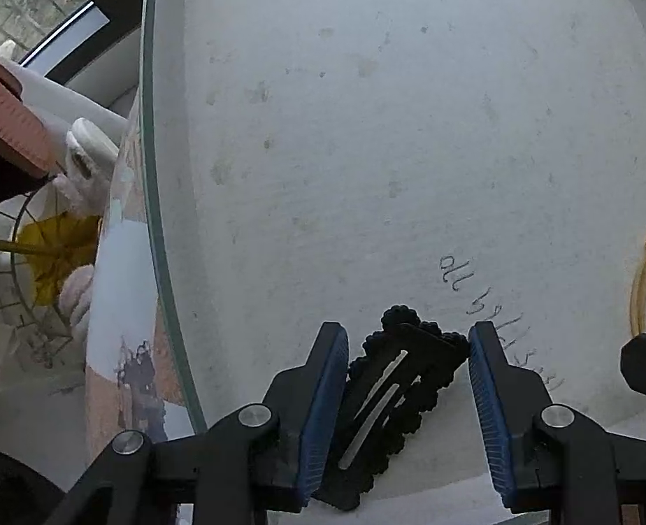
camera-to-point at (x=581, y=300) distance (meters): 0.132
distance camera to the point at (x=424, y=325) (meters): 0.121
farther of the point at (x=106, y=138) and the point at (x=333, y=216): point at (x=106, y=138)
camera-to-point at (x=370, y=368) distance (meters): 0.126
